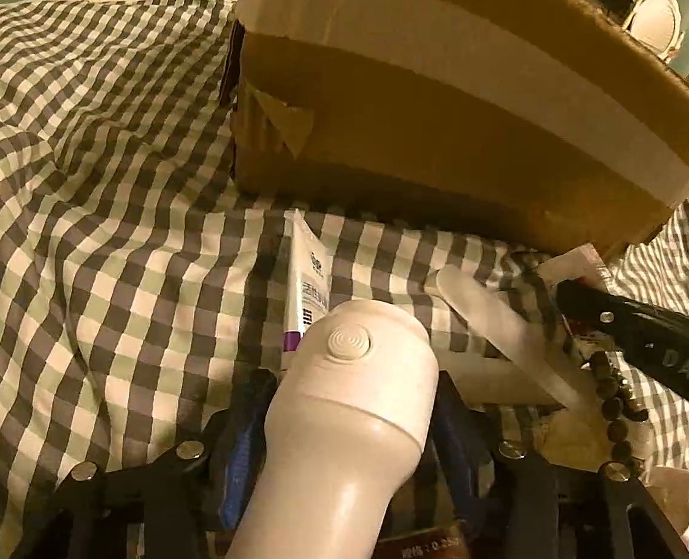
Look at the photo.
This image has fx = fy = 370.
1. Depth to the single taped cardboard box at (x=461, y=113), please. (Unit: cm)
roughly 13.1 centimetres
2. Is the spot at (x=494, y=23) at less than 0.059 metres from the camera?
no
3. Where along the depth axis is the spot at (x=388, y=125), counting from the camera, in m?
roughly 0.137 metres
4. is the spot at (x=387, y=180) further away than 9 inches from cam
no
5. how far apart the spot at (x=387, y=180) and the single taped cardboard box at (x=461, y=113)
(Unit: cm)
roughly 4.7 centimetres
